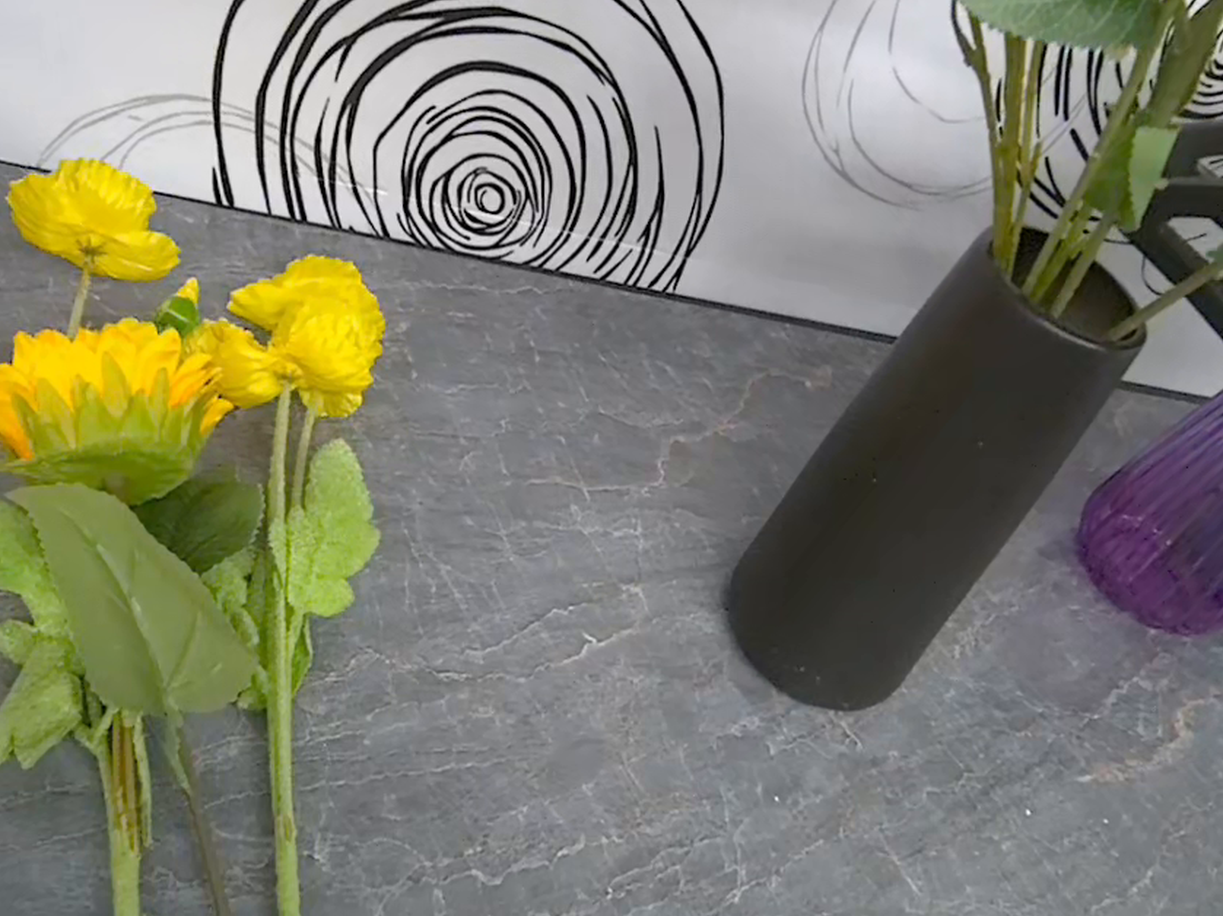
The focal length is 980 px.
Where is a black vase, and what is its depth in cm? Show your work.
Pixel: (912, 493)
Endpoints: (847, 409), (1013, 533)
Size in pixels = √((1013 − 847)² + (533 − 409)²) = 207 px
Actual size ≈ 7.9 cm
Distance = focal length × actual size ÷ size in pixels = 980 × 7.9 ÷ 207 = 37.4 cm
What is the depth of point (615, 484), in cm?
52.6
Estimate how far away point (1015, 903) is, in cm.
44.0
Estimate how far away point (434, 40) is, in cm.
56.6
